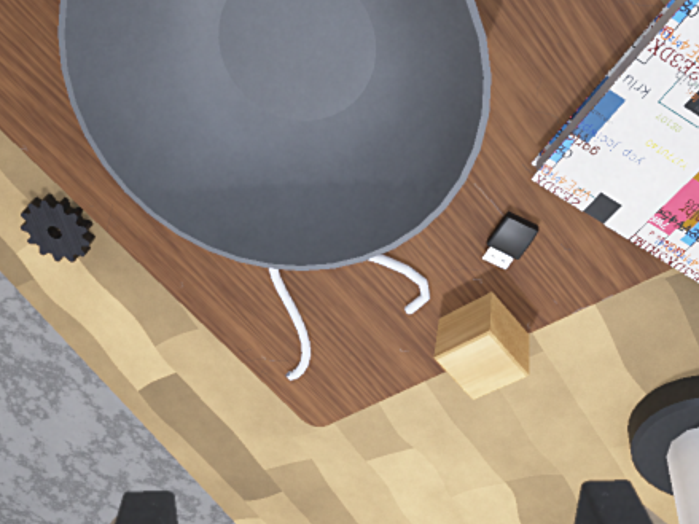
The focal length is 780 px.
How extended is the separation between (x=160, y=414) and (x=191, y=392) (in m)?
0.040

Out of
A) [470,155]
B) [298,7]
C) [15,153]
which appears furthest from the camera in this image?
[15,153]

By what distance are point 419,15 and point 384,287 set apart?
17.0 cm

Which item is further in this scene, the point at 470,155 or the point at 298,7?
the point at 298,7

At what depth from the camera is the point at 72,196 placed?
46.8cm

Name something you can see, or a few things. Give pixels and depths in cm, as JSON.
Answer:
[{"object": "bowl", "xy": [279, 91], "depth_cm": 39.9}, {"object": "gear", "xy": [62, 218], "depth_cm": 47.0}, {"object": "block", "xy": [483, 346], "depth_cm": 42.7}, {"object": "plug", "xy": [510, 239], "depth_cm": 42.1}]

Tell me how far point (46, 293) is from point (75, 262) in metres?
0.041

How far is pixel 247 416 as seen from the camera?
554mm

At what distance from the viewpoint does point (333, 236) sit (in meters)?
0.395

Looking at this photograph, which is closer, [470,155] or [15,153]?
[470,155]

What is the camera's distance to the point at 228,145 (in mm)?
410

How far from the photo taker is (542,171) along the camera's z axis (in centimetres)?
38.3

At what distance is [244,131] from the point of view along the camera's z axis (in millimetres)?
411

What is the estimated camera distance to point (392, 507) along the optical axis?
0.581 metres

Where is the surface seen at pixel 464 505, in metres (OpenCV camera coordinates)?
(0.082, 0.175, 0.565)

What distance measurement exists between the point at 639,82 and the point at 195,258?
27.0 cm

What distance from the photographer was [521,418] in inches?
19.90

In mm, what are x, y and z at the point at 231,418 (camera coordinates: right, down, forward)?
(-85, 112, 558)
